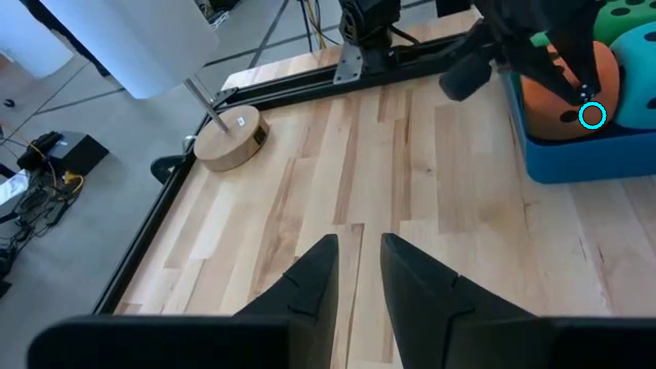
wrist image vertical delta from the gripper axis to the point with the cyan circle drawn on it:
Up by 9 mm.
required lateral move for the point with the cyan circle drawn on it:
Right.
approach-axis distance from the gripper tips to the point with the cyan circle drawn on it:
253 mm.
